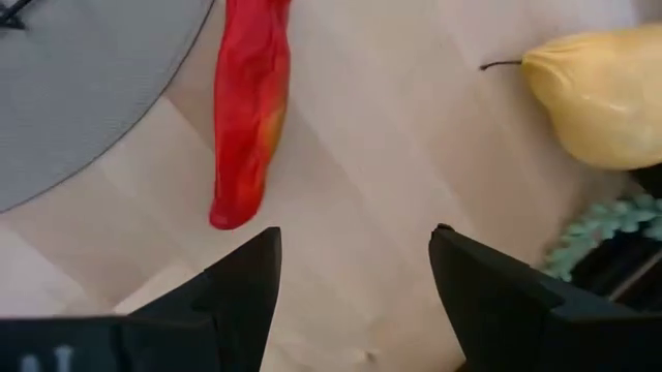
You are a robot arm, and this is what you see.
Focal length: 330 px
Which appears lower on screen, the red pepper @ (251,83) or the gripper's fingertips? The gripper's fingertips.
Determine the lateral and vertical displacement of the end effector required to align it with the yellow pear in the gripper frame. Right 0.125 m; up 0.051 m.
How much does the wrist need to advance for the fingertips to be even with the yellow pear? 0.085 m.
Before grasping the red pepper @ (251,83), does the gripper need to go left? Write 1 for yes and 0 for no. 1
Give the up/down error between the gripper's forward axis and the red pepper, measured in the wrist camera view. Up 0.047 m.
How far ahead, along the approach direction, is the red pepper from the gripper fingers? 0.049 m.
